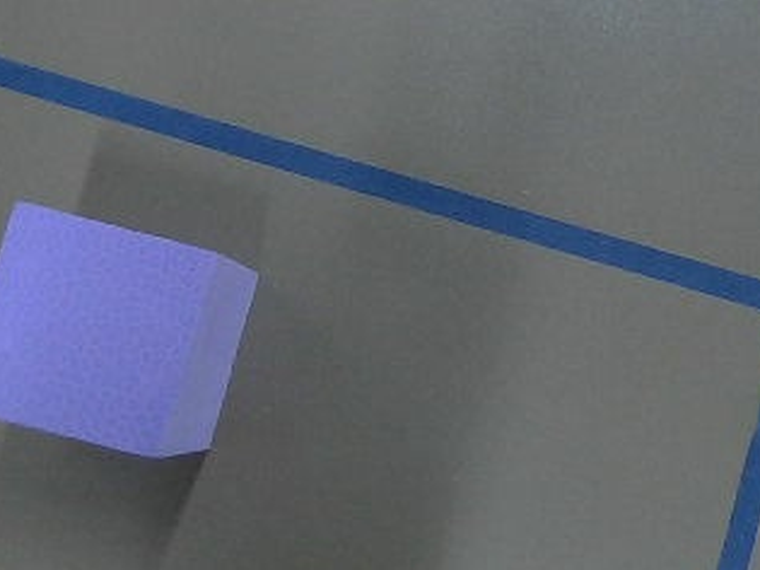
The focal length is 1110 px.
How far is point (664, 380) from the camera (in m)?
0.38
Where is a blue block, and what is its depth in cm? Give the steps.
Location: (104, 339)
Endpoints: (77, 438), (133, 233)
Span in the image = √((133 − 77)² + (438 − 233)²) = 213 px
Physical span ≈ 6.0 cm
Depth = focal length × physical span / span in the image = 1110 × 6.0 / 213 = 31.3 cm
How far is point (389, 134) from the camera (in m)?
0.39
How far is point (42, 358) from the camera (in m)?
0.32
